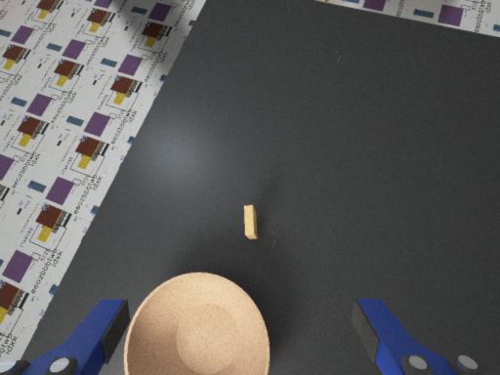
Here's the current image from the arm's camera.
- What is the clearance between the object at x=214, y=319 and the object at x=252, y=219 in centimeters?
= 6.0
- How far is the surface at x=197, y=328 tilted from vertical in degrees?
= 90
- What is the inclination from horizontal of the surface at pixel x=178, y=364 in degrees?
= 38
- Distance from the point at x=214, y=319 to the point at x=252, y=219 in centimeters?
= 15.6
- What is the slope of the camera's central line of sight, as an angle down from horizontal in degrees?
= 73
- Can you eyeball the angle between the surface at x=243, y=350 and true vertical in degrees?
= 49
